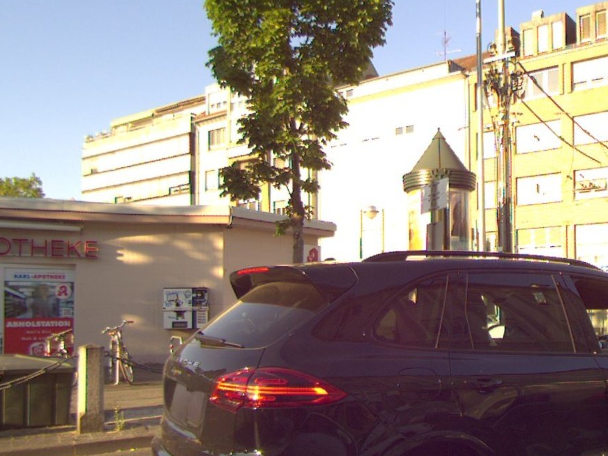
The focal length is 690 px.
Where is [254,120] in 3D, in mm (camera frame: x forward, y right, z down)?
(10519, -687, -1515)

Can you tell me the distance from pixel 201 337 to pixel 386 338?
974 mm

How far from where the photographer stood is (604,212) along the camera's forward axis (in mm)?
37941

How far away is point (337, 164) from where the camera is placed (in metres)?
52.0

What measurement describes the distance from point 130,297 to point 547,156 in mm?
29832

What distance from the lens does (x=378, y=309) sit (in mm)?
3088

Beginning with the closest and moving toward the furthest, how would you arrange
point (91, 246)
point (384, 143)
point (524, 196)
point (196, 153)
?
point (91, 246) < point (524, 196) < point (384, 143) < point (196, 153)

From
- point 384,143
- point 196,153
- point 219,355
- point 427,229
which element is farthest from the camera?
point 196,153

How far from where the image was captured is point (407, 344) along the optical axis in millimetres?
3047

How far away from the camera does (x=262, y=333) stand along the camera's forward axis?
3.13 m

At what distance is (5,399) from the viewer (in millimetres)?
8921

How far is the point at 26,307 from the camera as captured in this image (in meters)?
18.0

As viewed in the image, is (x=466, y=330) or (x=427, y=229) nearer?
(x=466, y=330)

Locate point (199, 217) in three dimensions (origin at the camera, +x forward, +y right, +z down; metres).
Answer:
(18.60, -2.65, -0.25)

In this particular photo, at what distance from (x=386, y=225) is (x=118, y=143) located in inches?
1278

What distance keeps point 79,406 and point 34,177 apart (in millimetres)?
81006

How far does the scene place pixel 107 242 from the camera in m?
18.6

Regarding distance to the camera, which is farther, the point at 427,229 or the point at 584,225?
the point at 584,225

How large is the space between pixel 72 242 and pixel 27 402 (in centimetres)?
977

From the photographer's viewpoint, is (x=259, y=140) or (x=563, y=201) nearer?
(x=259, y=140)

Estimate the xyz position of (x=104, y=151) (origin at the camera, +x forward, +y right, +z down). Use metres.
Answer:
(71.51, -19.17, -6.99)

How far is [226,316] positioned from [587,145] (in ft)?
130

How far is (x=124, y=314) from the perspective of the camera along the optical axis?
1852 cm
